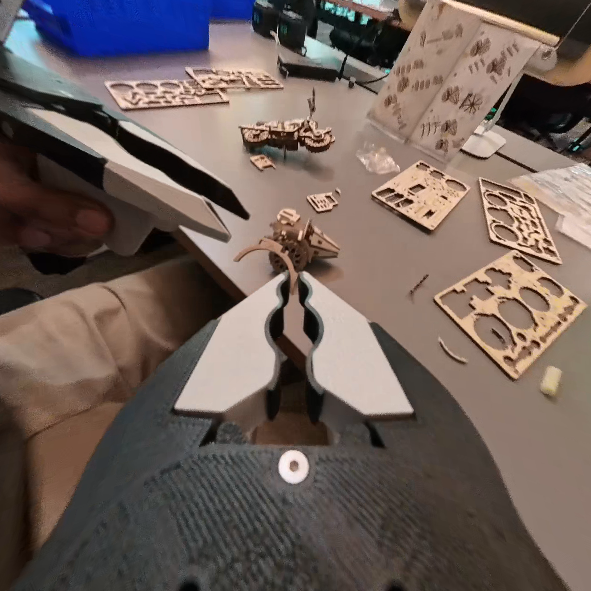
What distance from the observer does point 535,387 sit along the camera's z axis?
207mm

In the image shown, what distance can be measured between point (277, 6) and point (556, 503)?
1.08 metres

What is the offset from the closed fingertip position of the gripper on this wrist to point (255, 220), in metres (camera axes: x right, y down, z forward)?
(-0.044, -0.067, 0.116)

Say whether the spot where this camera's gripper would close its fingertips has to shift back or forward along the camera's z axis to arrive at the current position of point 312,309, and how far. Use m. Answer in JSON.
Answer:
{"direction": "back", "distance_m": 0.051}

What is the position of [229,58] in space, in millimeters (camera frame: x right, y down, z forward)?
(-146, -523, 547)

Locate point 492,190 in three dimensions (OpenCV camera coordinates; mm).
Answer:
(307, -164, 387)

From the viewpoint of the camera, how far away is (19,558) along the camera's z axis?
0.456 ft

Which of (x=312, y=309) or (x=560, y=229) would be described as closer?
(x=312, y=309)

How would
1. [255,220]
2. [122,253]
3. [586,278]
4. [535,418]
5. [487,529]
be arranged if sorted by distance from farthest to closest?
[586,278] > [255,220] > [535,418] > [122,253] > [487,529]

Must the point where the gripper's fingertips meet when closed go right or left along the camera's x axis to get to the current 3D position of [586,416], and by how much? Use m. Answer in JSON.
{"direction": "right", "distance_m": 0.232}

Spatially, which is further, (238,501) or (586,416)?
(586,416)

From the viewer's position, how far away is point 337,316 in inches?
3.84

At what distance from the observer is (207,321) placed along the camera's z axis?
35.5 centimetres

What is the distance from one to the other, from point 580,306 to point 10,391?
555 mm

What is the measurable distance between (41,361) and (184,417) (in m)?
0.28

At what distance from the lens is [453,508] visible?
45 mm

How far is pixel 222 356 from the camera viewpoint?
79 mm

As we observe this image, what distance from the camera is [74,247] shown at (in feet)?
0.56

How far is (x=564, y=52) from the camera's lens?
1.093 feet

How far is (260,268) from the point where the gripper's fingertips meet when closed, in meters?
0.09

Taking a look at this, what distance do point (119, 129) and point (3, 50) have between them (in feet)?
0.21

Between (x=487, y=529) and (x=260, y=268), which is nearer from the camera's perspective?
(x=487, y=529)

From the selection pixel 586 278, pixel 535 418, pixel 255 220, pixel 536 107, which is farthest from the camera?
pixel 536 107

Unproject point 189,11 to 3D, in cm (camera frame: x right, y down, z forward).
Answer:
(-20.8, -55.4, 48.4)

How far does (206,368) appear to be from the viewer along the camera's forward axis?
0.07 metres

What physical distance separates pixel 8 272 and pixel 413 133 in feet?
4.67

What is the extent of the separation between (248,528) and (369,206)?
13.08 inches
